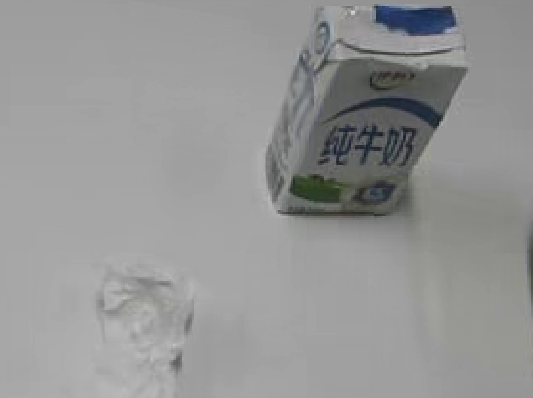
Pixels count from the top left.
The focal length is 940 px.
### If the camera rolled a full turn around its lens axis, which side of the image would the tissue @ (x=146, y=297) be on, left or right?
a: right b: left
b: left

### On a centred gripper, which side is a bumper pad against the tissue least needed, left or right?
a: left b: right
b: right

